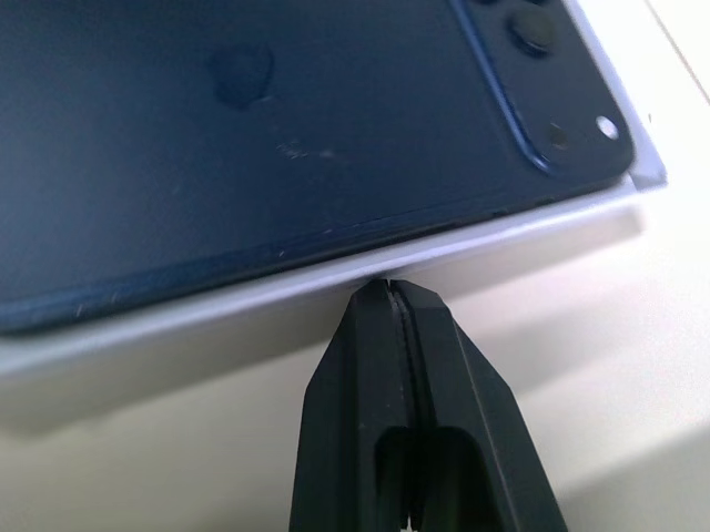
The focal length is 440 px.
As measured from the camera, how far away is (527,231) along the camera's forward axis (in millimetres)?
107

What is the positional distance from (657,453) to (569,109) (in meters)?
0.095

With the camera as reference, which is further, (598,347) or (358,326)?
(598,347)

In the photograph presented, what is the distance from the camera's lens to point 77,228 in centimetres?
7.1

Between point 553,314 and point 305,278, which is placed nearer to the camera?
point 305,278

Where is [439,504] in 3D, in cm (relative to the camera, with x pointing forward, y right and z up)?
(6.0, 1.3, -3.3)

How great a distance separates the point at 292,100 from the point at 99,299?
0.051 meters

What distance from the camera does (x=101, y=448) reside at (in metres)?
0.082

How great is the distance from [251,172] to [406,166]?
31 millimetres

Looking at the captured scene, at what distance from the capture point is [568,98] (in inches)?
4.31

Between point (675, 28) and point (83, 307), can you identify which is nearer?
point (83, 307)

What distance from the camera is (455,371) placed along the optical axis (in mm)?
65

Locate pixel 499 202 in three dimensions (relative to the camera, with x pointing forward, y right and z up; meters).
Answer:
(0.094, 0.033, 0.014)

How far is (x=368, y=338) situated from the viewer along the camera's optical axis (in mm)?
70

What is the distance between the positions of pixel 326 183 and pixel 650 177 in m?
0.108

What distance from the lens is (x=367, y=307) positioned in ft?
0.247

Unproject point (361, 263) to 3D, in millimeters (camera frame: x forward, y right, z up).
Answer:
(85, 2, 0)

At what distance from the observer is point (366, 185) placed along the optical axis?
0.086 m

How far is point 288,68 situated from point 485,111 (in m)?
0.045

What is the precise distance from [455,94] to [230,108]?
0.050m

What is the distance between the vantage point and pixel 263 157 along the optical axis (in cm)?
8.2
